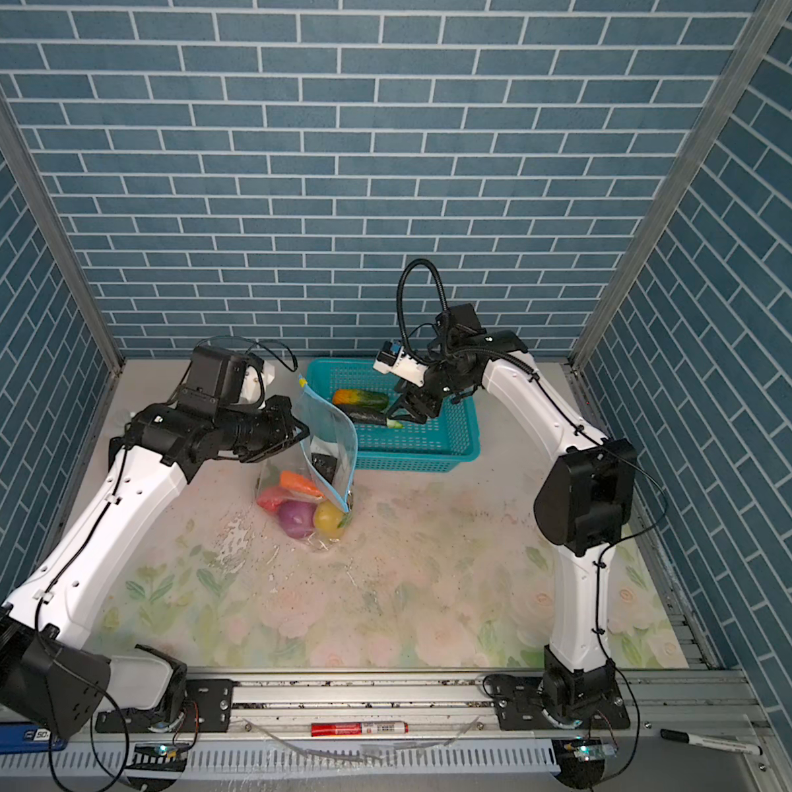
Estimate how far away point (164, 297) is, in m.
1.12
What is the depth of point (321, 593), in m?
0.87
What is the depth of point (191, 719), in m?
0.73
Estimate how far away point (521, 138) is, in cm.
85.9
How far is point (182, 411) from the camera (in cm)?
56.4
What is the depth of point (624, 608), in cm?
86.2
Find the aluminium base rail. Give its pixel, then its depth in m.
(703, 732), 0.729 m
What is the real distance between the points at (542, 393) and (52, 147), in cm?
92.0
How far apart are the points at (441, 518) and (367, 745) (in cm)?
40.5
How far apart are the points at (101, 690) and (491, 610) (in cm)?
64.0
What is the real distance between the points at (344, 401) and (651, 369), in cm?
64.1
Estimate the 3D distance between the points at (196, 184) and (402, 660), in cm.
92.6
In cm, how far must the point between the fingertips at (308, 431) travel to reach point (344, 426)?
7.0
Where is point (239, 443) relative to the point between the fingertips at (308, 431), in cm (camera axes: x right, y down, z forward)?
-8.2, 0.7, -12.4
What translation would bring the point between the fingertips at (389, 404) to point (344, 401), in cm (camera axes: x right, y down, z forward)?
-8.0, -0.6, 18.1
